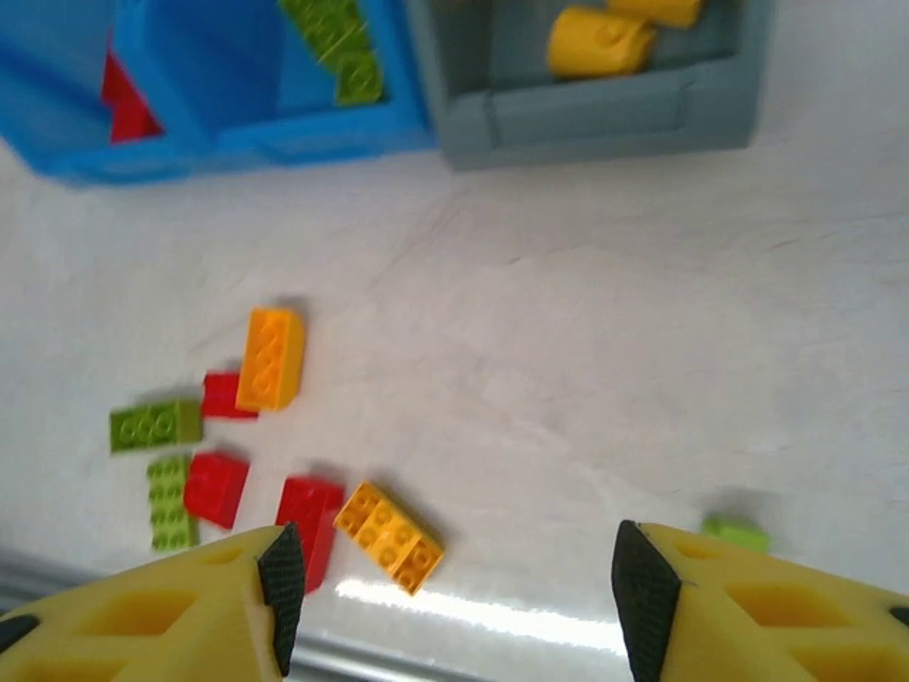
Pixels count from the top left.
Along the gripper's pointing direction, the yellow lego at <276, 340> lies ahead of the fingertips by 25.0 centimeters.
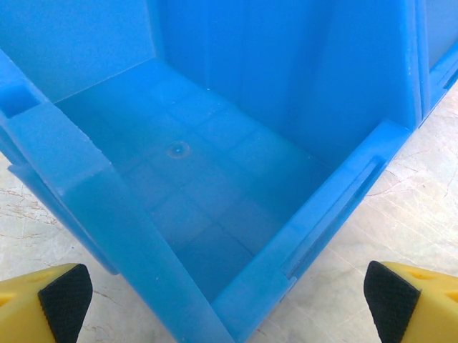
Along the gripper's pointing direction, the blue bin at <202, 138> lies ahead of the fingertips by 13.0 centimeters.
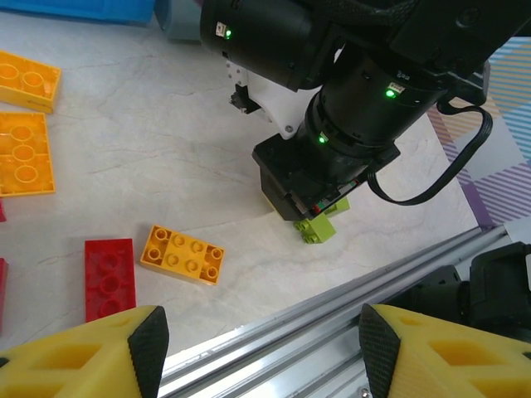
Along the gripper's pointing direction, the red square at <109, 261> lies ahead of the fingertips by 12.0 centimeters.
